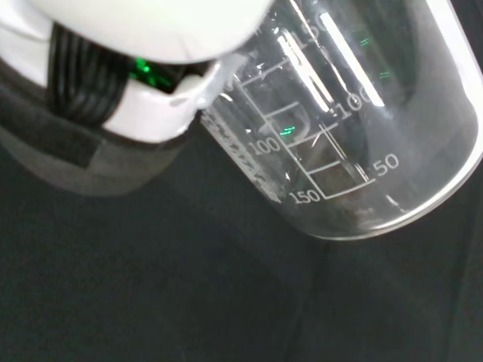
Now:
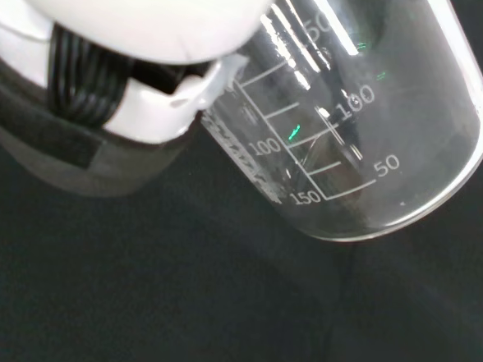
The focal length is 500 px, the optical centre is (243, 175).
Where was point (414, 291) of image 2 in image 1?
[379, 272]
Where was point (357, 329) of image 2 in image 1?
[325, 306]
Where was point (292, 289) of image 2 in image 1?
[267, 267]
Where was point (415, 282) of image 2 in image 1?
[381, 263]
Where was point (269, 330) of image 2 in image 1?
[243, 306]
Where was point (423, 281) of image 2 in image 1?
[388, 262]
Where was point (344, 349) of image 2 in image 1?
[311, 325]
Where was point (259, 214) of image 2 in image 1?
[242, 193]
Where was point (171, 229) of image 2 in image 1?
[155, 205]
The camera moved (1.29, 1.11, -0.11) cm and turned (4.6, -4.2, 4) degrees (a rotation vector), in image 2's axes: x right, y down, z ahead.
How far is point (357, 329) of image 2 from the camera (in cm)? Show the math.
In image 1: (325, 306)
Lens distortion: small
Without the rotation = (325, 306) rotated by (-4.6, 4.2, -4) degrees = (376, 345)
Parallax in x = 376 − 357 = 19 px
Pixels from centre = 376 − 243 = 133 px
Depth = (focal length × move right − pixels from centre × move ahead) ÷ parallax = (500 × 1.29 − 133 × (-0.11)) ÷ 19 = (645 − (-14.63)) ÷ 19 = 659.63 ÷ 19 = 34.7 cm
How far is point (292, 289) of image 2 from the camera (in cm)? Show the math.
In image 1: (267, 267)
Lens distortion: small
Without the rotation = (267, 267) rotated by (-4.6, 4.2, -4) degrees = (313, 307)
Parallax in x = 313 − 292 = 21 px
Pixels from centre = 313 − 243 = 70 px
Depth = (focal length × move right − pixels from centre × move ahead) ÷ parallax = (500 × 1.29 − 70 × (-0.11)) ÷ 21 = (645 − (-7.7)) ÷ 21 = 652.7 ÷ 21 = 31.1 cm
